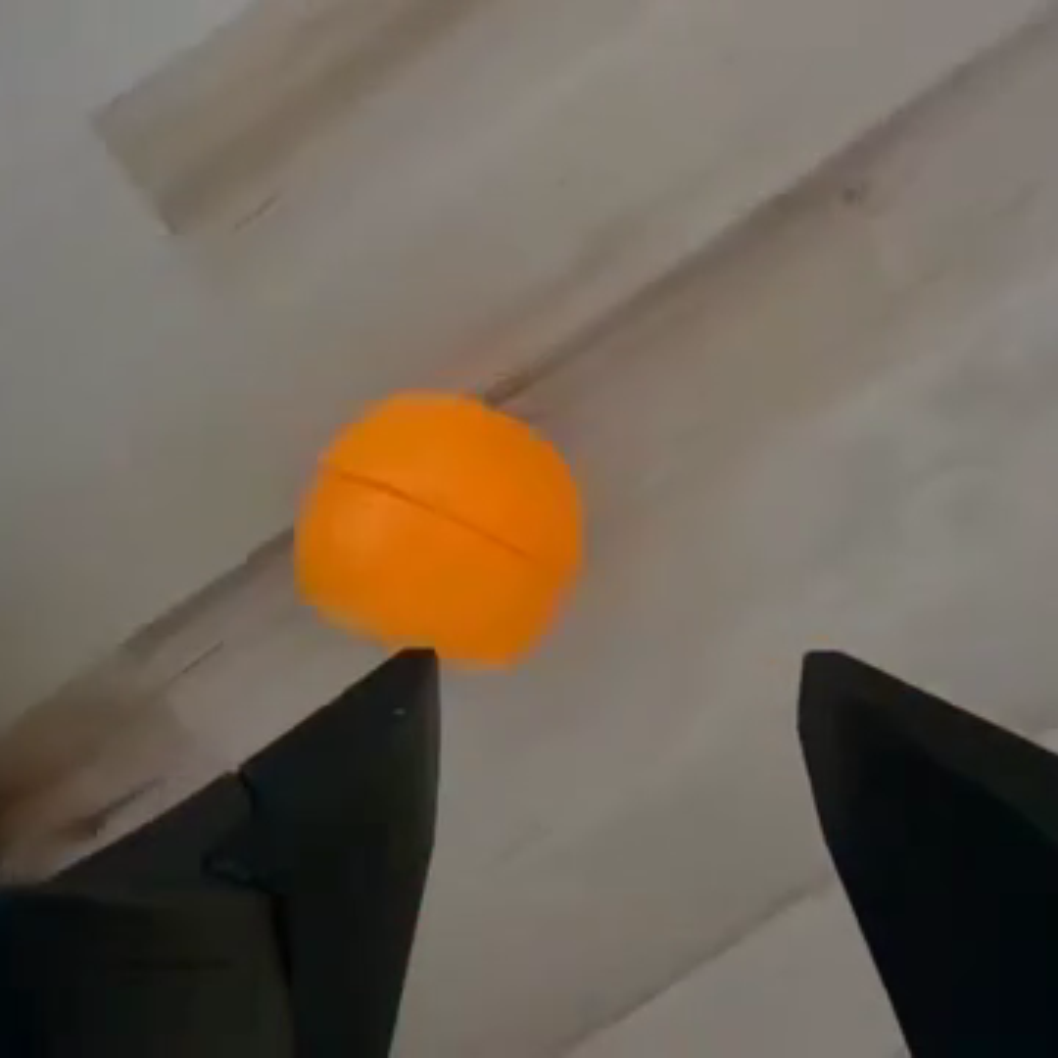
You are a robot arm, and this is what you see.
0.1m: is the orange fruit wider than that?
no

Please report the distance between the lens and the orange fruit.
It's 0.16m away.

